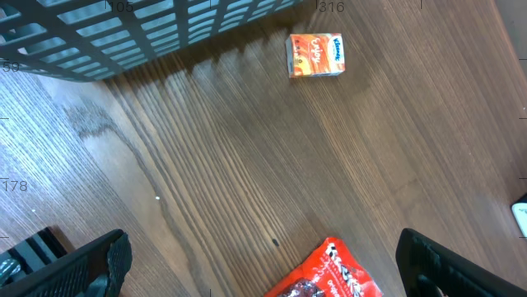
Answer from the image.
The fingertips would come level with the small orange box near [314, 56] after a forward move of 29 centimetres.
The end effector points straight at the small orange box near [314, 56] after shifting 7 centimetres to the right and 3 centimetres up.
